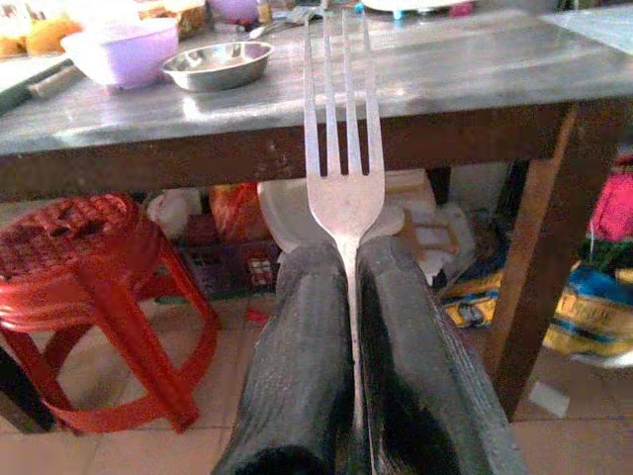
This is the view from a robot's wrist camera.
how far is it the bench at x=446, y=79 to the spot at x=252, y=282
A. 44.4 cm B. 182.2 cm C. 90.0 cm D. 369.1 cm
Answer:
C. 90.0 cm
What distance separates the fork at x=342, y=188 from the camera?
A. 8.0 cm B. 5.5 cm C. 16.9 cm D. 11.6 cm
Answer:
D. 11.6 cm
I want to know how far the bench at x=446, y=79 is from the camera.
A. 42.1 cm B. 90.8 cm
Answer:
A. 42.1 cm
Does the spot at x=100, y=135 appear closer to the camera than the spot at x=445, y=30 in this picture?
A. No B. Yes
Answer:
B. Yes
Distance of the spot at x=252, y=282 from the lens?
A. 210.0 cm B. 119.9 cm
Answer:
B. 119.9 cm
Measure how far the fork at x=342, y=188 and the spot at x=151, y=412 are from each other.
A. 29.0 cm B. 91.3 cm C. 51.5 cm
Answer:
B. 91.3 cm
The spot at x=151, y=412 or the spot at x=584, y=17: which one is nearer the camera?
A. the spot at x=584, y=17 B. the spot at x=151, y=412
Answer:
A. the spot at x=584, y=17
